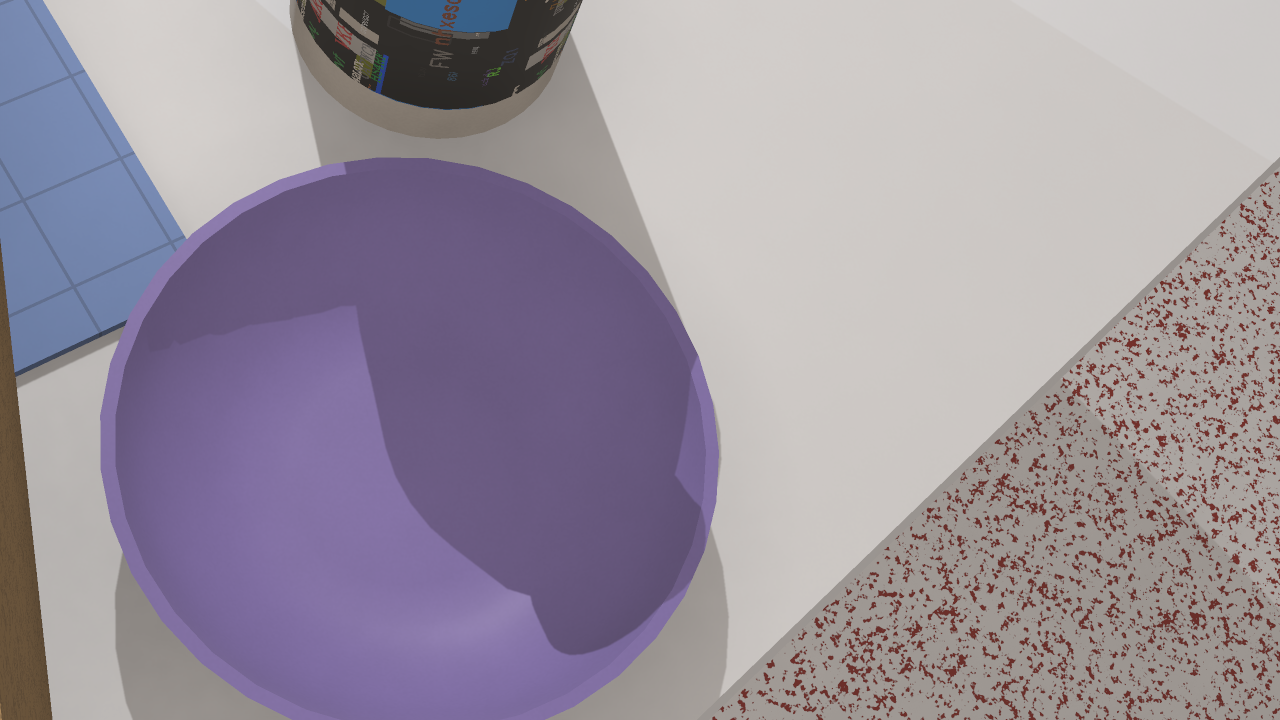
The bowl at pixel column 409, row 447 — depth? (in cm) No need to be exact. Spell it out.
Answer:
Forty-one centimetres.
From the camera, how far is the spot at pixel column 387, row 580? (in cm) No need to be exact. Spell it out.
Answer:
Forty centimetres.
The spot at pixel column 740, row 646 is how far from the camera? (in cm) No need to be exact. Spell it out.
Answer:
Forty-two centimetres.
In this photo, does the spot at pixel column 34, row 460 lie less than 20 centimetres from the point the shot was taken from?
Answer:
No.
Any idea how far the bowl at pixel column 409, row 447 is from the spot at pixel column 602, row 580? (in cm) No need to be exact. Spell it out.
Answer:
Five centimetres.
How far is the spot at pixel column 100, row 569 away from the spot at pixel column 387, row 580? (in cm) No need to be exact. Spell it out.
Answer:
Six centimetres.
